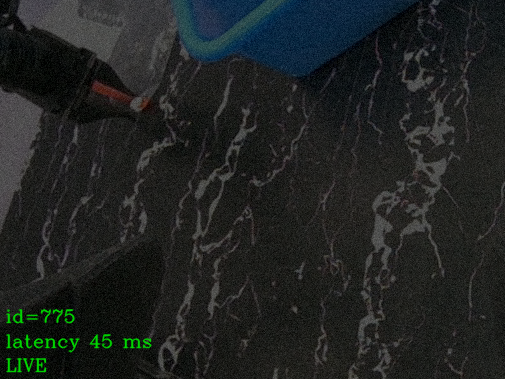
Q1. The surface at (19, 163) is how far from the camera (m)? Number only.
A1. 0.848

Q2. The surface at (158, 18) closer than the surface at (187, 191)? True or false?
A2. false

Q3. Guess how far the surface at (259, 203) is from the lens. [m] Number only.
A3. 0.549

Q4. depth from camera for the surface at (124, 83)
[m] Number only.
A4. 0.740

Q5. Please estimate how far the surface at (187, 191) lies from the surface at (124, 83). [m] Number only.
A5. 0.207

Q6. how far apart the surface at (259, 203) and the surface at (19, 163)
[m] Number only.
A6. 0.449

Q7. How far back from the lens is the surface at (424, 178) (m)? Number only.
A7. 0.442

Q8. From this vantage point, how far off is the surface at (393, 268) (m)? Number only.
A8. 0.442

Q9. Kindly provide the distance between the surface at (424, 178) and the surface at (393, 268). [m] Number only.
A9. 0.079

